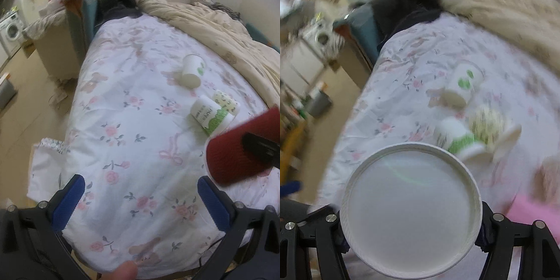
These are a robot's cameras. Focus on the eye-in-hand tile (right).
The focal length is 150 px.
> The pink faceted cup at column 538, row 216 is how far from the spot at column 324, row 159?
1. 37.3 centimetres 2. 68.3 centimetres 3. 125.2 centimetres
3. 125.2 centimetres
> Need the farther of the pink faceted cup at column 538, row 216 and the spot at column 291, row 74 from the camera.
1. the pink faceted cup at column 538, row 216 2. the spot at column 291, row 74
2. the spot at column 291, row 74
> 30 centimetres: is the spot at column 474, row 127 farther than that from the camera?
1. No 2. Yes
1. No
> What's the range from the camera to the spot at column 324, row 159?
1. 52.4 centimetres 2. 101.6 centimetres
2. 101.6 centimetres
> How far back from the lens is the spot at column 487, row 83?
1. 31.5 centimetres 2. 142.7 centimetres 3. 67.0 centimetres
1. 31.5 centimetres
